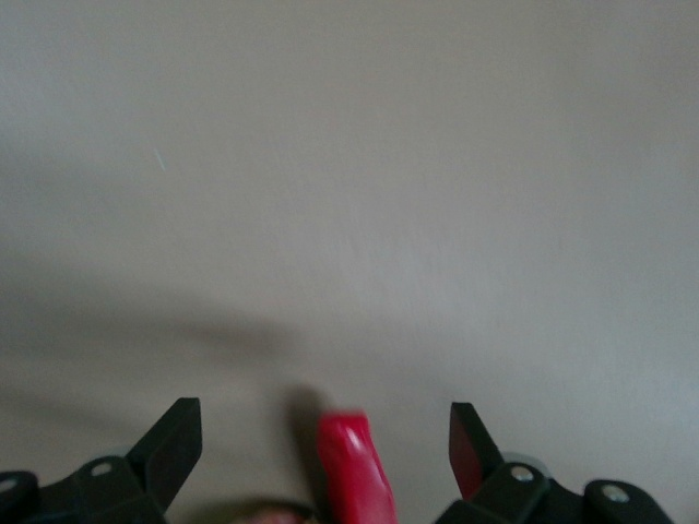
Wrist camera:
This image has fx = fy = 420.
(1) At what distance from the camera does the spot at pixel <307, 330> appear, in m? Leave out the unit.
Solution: 0.239
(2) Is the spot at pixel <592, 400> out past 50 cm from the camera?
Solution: No
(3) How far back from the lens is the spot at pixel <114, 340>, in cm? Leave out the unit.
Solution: 20.5
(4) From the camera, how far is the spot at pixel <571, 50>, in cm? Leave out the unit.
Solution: 28.2
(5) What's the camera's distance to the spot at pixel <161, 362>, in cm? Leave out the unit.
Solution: 21.4
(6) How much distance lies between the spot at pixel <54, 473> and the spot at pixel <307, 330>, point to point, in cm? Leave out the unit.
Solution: 13.9
